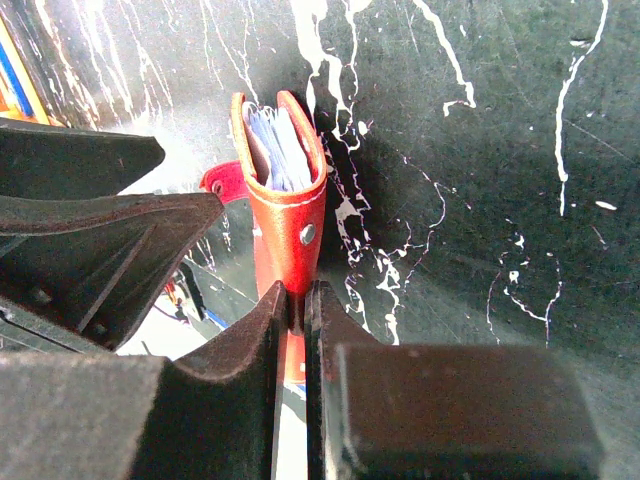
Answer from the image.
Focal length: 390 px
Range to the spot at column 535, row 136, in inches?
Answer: 4.1
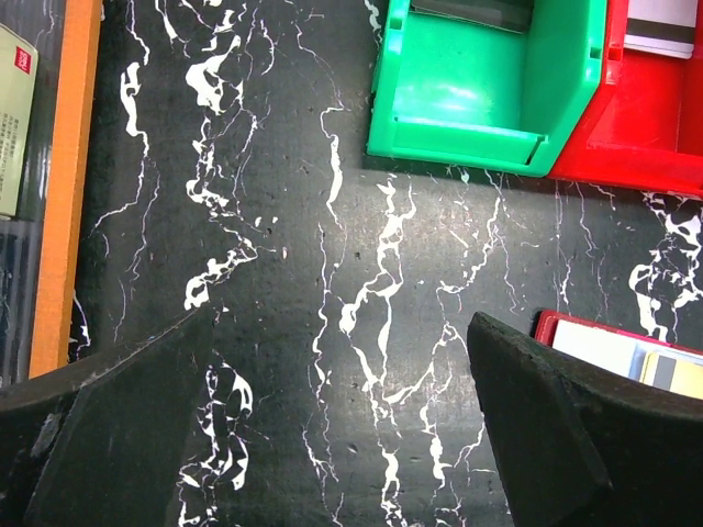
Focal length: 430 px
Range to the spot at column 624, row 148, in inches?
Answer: 10.4
